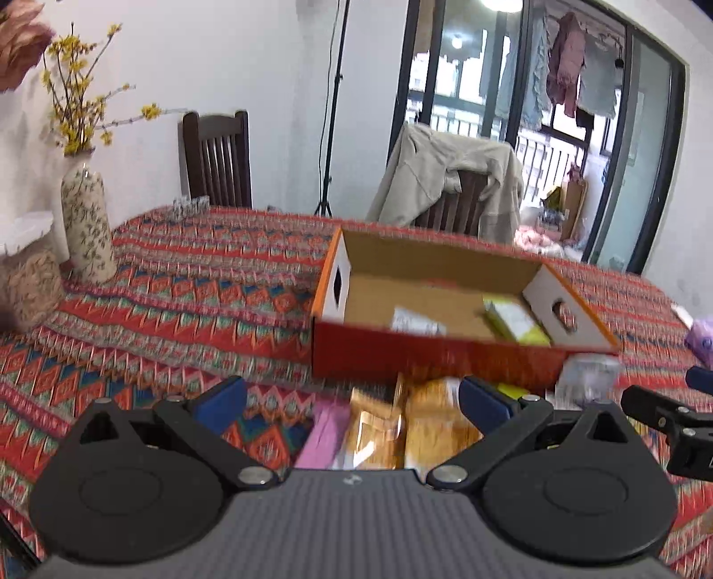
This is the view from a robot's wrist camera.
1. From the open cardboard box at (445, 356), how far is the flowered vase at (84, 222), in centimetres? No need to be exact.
roughly 47 centimetres
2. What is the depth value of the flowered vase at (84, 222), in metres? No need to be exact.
roughly 0.33 metres
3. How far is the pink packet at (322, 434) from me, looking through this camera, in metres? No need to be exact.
roughly 0.23 metres
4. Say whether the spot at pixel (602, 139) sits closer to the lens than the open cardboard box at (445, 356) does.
nope
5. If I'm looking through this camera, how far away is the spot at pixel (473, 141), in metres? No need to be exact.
roughly 1.09 metres
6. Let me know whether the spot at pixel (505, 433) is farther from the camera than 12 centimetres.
nope
